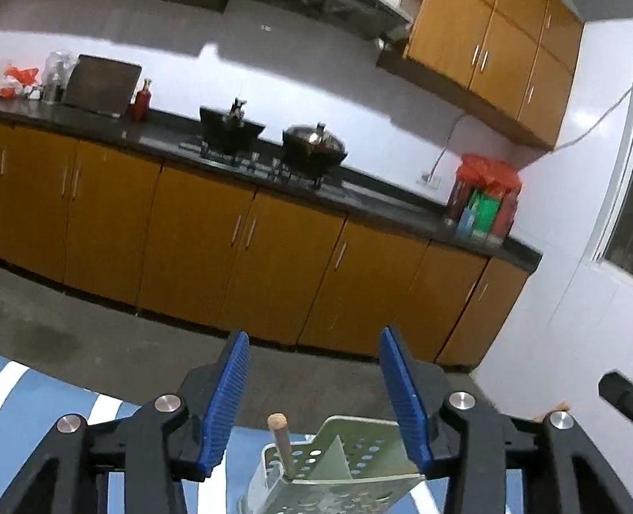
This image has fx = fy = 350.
Q: Where along the depth axis is the spot at pixel column 565, row 227, counting from the camera?
A: The spot at pixel column 565, row 227 lies at roughly 1.56m from the camera.
Q: does the perforated matt metal holder seen at column 317, row 491 sit closer to the lens than the spot at pixel column 500, row 31 does
A: yes
Q: I want to know how far the spot at pixel column 84, row 202 is from the camera.
A: The spot at pixel column 84, row 202 sits 1.17m from the camera.
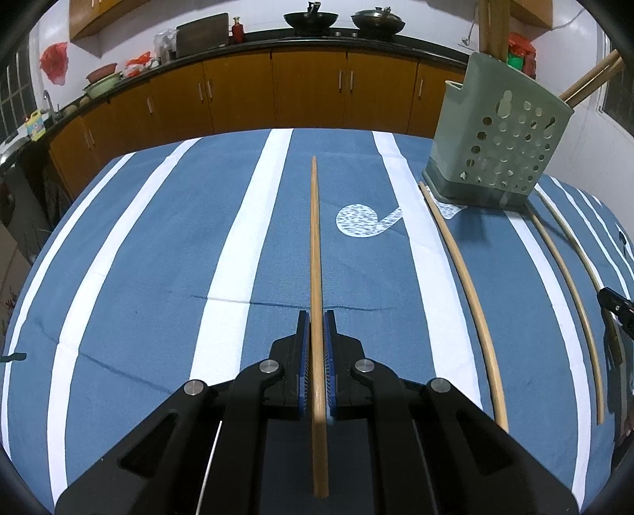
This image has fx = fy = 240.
Q: Where along the depth axis is the long wooden chopstick seen at column 316, row 246, counting from the camera?
A: The long wooden chopstick seen at column 316, row 246 lies at roughly 0.16m from the camera.
Q: does the pale bamboo chopstick seen at column 469, row 285 sit closer to the lens than the spot at pixel column 383, row 86 does
A: yes
Q: I want to know how far the striped tablecloth seen at column 158, row 258 is from the camera.
A: The striped tablecloth seen at column 158, row 258 sits 0.16m from the camera.
